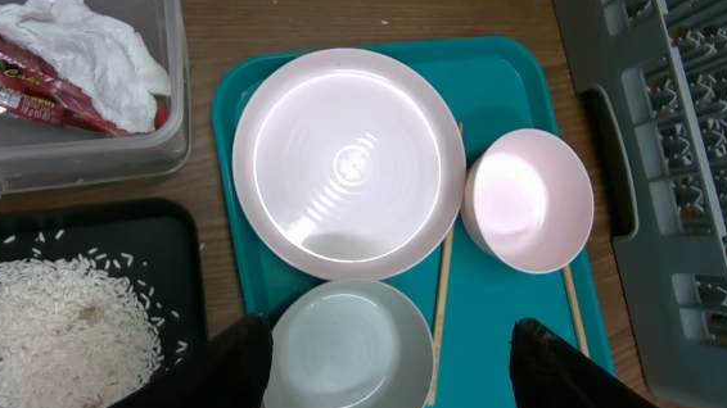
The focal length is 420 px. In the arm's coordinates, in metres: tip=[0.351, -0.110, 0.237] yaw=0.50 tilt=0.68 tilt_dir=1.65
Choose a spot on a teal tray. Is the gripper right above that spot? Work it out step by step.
Teal tray: at (484, 72)
Spot straight below the gripper: (292, 274)
Offset right in the picture ≈ 0.171 m
Offset up in the picture ≈ 0.189 m
Picture right, in the arm's axes = (cos(yaw), sin(yaw)) = (cos(0.50), sin(0.50)) = (0.878, 0.479)
Picture up, in the arm's axes = (-sin(yaw), cos(yaw)) = (-0.479, 0.878)
Move = offset right * picture right + offset up * picture up = 0.171 * (0.878, 0.479) + 0.189 * (-0.479, 0.878) = (0.060, 0.248) m
Goal = tip + move = (0.351, -0.110) + (0.060, 0.248) = (0.411, 0.138) m
Distance to move = sqrt(0.060^2 + 0.248^2) = 0.255 m
Lined up (within 0.02 m)? 0.255 >= 0.02, so no
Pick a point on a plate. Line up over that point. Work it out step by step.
Plate: at (350, 158)
Spot straight below the gripper: (292, 274)
Offset right in the picture ≈ 0.042 m
Offset up in the picture ≈ 0.094 m
Picture right, in the arm's axes = (cos(yaw), sin(yaw)) = (cos(0.50), sin(0.50)) = (0.878, 0.479)
Picture up, in the arm's axes = (-sin(yaw), cos(yaw)) = (-0.479, 0.878)
Move = offset right * picture right + offset up * picture up = 0.042 * (0.878, 0.479) + 0.094 * (-0.479, 0.878) = (-0.008, 0.103) m
Goal = tip + move = (0.351, -0.110) + (-0.008, 0.103) = (0.343, -0.007) m
Distance to move = sqrt((-0.008)^2 + 0.103^2) = 0.103 m
Already lined up (within 0.02 m)? 0.103 >= 0.02, so no
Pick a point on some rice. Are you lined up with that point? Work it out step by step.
Rice: at (71, 341)
Spot straight below the gripper: (292, 274)
Offset right in the picture ≈ -0.139 m
Offset up in the picture ≈ -0.042 m
Picture right, in the arm's axes = (cos(yaw), sin(yaw)) = (cos(0.50), sin(0.50)) = (0.878, 0.479)
Picture up, in the arm's axes = (-sin(yaw), cos(yaw)) = (-0.479, 0.878)
Move = offset right * picture right + offset up * picture up = -0.139 * (0.878, 0.479) + (-0.042) * (-0.479, 0.878) = (-0.102, -0.103) m
Goal = tip + move = (0.351, -0.110) + (-0.102, -0.103) = (0.249, -0.213) m
Distance to move = sqrt((-0.102)^2 + (-0.103)^2) = 0.145 m
Lined up (within 0.02 m)? 0.145 >= 0.02, so no
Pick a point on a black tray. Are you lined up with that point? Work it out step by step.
Black tray: at (141, 229)
Spot straight below the gripper: (292, 274)
Offset right in the picture ≈ -0.106 m
Offset up in the picture ≈ 0.032 m
Picture right, in the arm's axes = (cos(yaw), sin(yaw)) = (cos(0.50), sin(0.50)) = (0.878, 0.479)
Picture up, in the arm's axes = (-sin(yaw), cos(yaw)) = (-0.479, 0.878)
Move = offset right * picture right + offset up * picture up = -0.106 * (0.878, 0.479) + 0.032 * (-0.479, 0.878) = (-0.108, -0.023) m
Goal = tip + move = (0.351, -0.110) + (-0.108, -0.023) = (0.243, -0.133) m
Distance to move = sqrt((-0.108)^2 + (-0.023)^2) = 0.110 m
Lined up (within 0.02 m)? 0.110 >= 0.02, so no
